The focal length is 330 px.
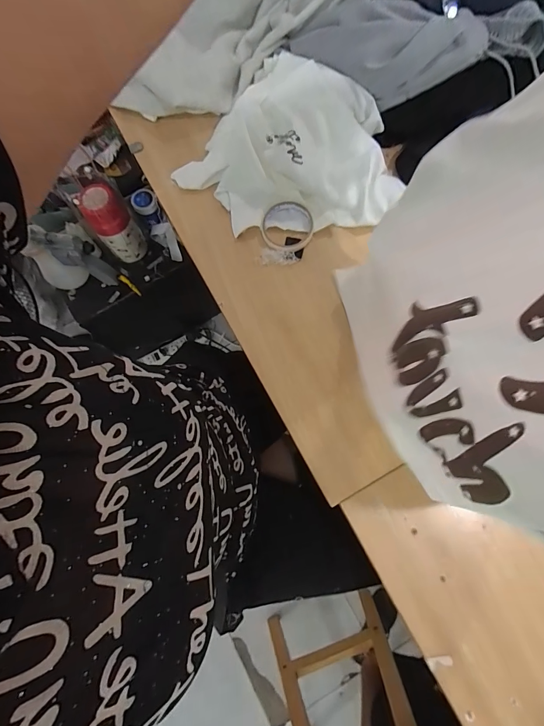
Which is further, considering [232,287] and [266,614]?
[266,614]

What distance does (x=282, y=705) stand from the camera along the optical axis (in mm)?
1054

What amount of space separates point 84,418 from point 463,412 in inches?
12.32

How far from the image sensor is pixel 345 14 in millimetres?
528

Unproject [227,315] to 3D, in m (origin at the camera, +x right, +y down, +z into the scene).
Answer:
(-0.072, -0.076, 0.538)

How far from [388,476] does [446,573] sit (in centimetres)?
14.1

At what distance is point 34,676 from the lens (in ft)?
0.483

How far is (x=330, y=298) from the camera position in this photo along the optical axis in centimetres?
53.0

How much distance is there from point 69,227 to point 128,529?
909mm

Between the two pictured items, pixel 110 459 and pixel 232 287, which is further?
pixel 232 287

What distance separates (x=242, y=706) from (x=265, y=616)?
0.869 ft

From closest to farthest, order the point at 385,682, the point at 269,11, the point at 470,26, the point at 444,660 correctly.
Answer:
the point at 444,660 → the point at 470,26 → the point at 269,11 → the point at 385,682

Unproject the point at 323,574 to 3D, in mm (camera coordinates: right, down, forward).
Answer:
(79, 327, 516)

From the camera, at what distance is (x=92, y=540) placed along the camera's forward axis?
0.181m

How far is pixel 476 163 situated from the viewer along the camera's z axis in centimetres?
33.6

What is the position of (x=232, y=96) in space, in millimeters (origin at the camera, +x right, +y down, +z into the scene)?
(-73, -485, 607)

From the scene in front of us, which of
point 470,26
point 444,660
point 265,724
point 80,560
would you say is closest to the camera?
point 80,560

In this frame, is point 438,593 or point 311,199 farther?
point 311,199

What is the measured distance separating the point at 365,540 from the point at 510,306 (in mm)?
353

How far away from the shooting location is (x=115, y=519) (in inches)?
7.38

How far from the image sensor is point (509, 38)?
0.508m

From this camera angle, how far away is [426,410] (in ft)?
1.161

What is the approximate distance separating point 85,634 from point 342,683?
131.9 centimetres
